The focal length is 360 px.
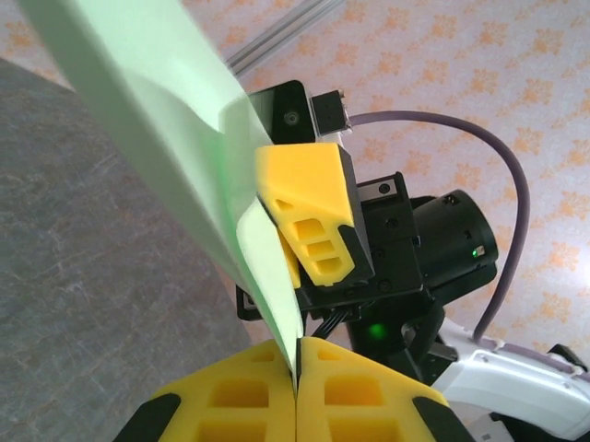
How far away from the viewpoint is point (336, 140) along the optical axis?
218 millimetres

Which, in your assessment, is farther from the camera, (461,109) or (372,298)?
(461,109)

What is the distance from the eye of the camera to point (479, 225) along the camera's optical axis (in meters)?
0.224

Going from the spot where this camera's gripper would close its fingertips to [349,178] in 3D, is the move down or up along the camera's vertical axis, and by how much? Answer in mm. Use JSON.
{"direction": "up", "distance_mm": 52}

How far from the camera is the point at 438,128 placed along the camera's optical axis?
0.733 metres

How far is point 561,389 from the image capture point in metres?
0.304

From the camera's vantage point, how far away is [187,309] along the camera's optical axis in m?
0.599

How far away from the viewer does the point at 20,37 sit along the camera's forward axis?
54.1 cm

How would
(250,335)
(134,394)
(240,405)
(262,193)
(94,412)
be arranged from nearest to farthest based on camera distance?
(240,405) < (262,193) < (94,412) < (134,394) < (250,335)

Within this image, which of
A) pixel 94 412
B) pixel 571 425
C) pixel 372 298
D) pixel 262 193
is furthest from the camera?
pixel 94 412

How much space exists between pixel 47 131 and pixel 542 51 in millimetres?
870

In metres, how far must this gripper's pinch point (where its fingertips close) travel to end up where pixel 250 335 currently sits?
0.746

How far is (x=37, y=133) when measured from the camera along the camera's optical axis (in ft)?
1.662

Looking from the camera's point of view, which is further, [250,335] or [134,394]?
[250,335]

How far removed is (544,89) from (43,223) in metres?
0.854

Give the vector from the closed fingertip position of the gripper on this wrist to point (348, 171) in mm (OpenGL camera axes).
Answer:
(21, 54, -49)

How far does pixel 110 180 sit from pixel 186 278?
20.9 cm

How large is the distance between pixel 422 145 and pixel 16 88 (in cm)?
70.3

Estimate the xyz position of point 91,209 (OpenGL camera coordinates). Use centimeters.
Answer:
(-28.8, 1.8, -52.3)

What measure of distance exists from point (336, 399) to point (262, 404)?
0.049 feet

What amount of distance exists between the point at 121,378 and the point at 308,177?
15.91 inches

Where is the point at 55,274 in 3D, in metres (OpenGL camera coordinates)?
(-0.269, -0.061, -0.412)

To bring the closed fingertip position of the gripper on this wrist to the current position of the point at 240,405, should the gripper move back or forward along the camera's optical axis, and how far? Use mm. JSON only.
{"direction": "back", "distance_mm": 22}

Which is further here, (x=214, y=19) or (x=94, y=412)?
(x=214, y=19)

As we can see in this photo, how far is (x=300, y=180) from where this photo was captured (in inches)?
4.79

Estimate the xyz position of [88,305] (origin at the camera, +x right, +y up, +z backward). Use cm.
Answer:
(-24.1, -10.0, -43.0)

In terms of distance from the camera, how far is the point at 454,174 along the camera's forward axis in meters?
0.725
